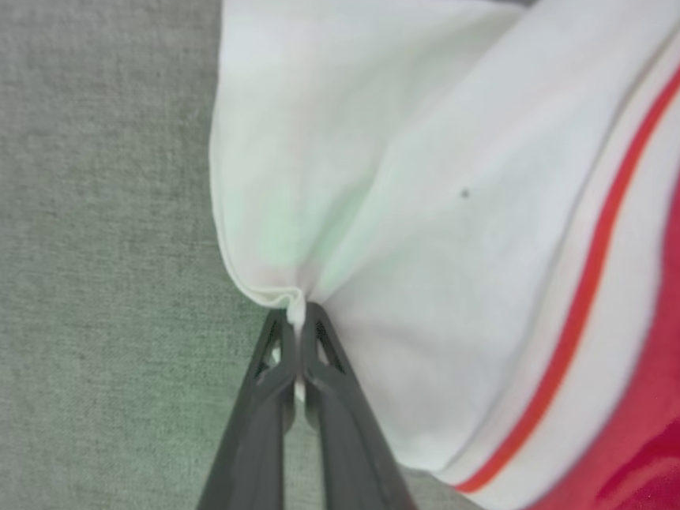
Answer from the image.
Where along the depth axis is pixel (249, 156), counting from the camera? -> 104 millimetres
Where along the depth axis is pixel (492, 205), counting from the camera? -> 105 millimetres
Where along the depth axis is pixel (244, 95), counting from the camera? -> 100 millimetres
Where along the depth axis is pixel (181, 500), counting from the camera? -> 124 millimetres
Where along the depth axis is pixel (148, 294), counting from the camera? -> 108 millimetres
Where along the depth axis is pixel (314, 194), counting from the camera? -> 107 millimetres
